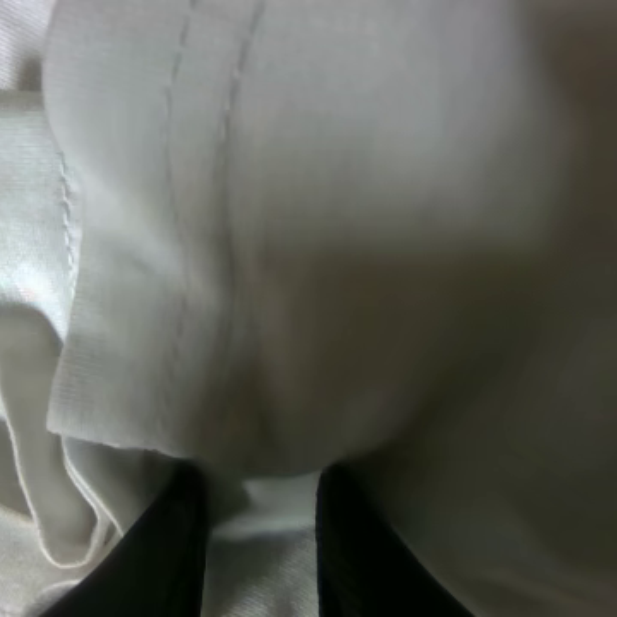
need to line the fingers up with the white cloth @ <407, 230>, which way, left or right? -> right
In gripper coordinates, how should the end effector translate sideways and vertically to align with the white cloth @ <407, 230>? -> right by 2.2 cm, then up by 4.7 cm
